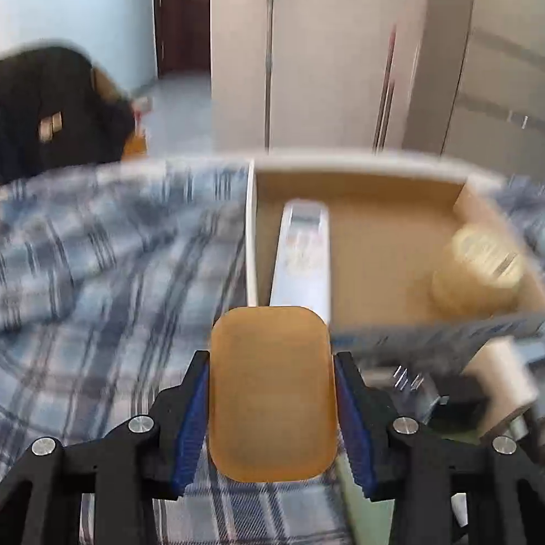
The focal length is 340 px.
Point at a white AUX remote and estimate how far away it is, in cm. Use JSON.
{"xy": [302, 249], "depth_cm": 26.4}
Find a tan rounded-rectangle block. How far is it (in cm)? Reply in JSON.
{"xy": [271, 372], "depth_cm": 10.8}
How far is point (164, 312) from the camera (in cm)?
22.8
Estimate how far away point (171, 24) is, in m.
3.118
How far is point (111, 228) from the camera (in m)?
0.291
